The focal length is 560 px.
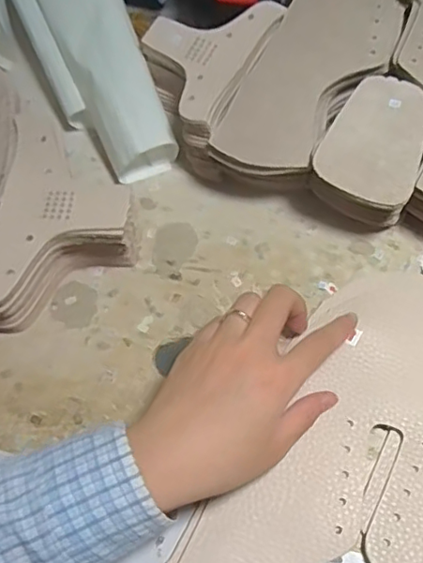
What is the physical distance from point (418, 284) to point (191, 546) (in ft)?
0.726

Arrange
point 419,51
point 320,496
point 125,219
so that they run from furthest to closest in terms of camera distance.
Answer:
point 419,51
point 125,219
point 320,496

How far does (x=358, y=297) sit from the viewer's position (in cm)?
36.6

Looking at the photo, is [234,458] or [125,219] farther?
[125,219]

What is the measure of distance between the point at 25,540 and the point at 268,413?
12.8 centimetres

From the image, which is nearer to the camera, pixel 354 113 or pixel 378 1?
pixel 354 113

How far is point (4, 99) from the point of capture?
0.412 metres

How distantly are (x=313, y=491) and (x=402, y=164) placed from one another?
20.8cm

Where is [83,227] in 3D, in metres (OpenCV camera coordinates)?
(-0.077, -0.032, 0.359)

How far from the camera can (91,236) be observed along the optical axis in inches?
14.14

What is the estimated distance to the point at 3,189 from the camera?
37.5 centimetres

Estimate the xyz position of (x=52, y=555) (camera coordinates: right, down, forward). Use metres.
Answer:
(-0.074, 0.127, 0.256)

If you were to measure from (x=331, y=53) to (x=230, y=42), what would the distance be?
0.233 ft

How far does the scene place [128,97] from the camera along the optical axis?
409 millimetres

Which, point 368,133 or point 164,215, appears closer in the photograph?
point 368,133

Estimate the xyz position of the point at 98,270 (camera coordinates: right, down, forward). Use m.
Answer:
(-0.077, -0.006, 0.397)

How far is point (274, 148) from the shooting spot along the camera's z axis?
370 mm

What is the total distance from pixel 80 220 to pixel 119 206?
26 millimetres

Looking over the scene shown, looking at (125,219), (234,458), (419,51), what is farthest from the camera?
(419,51)

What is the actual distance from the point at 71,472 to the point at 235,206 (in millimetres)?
222

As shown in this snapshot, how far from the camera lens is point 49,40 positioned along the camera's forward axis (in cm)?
45.4

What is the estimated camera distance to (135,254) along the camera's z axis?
39.7 cm

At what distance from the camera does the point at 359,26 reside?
40.6 cm
